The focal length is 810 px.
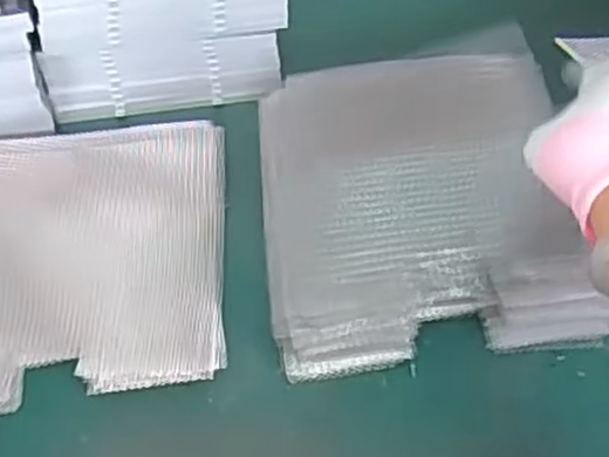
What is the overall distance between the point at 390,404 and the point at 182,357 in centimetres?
16.3

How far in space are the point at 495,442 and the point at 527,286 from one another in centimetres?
11.7

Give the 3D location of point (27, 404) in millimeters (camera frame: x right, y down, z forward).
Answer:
(-210, 134, 605)

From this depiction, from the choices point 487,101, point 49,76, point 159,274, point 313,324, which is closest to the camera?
point 313,324

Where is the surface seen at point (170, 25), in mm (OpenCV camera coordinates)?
(-138, -209, 837)

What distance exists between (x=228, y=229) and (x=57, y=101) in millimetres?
273

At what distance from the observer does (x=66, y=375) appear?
619 millimetres

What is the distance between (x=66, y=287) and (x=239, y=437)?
0.20 m

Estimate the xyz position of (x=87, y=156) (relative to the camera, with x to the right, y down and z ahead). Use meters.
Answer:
(-0.213, -0.071, 0.789)

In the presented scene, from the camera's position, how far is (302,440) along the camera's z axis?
1.906ft

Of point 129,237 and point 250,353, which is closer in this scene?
point 250,353

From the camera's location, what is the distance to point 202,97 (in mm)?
898

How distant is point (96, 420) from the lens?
0.59m

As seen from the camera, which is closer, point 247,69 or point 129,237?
point 129,237

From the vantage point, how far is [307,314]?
61.0 cm

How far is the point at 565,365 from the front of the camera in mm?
625

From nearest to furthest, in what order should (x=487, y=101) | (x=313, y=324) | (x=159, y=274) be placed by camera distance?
(x=313, y=324), (x=159, y=274), (x=487, y=101)

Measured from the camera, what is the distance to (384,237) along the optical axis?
2.136 ft

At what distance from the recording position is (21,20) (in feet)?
2.56

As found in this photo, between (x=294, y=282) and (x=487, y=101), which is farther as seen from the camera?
(x=487, y=101)

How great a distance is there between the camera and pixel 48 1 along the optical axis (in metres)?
0.79

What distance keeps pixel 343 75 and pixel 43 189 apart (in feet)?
1.00

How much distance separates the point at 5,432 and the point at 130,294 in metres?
0.14
